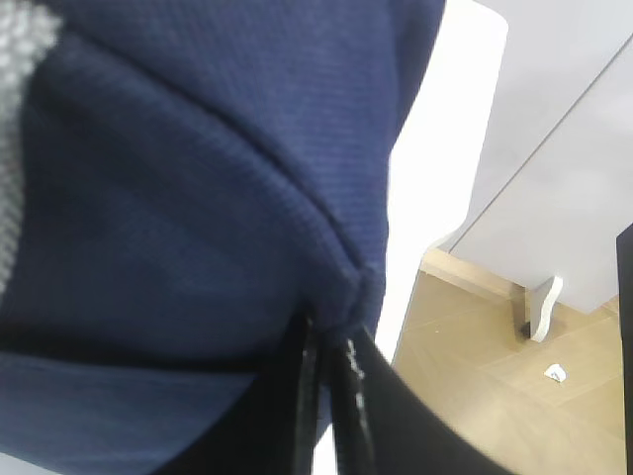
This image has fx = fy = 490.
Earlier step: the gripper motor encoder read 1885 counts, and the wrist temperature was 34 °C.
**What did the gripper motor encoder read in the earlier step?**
The gripper motor encoder read 1885 counts.

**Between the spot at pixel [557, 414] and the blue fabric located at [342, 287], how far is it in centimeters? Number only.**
101.4

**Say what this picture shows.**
A close-up of dark blue fabric at a light-coloured edge, with dark gripper tips at the bottom and a light brown floor beyond.

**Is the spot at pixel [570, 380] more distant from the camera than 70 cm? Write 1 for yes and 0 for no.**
1

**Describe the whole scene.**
Dark blue fabric fills much of the left side, lying over a white or pale surface, with dark gripper tips reaching in from the bottom. To the right there is a light brown floor with a small pale scrap on it, next to a plain pale grey panel. A dark shape also cuts into the right edge of the view.

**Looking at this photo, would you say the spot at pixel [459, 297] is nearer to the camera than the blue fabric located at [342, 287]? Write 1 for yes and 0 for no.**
0

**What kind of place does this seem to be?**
Indoors, above a light brown floor

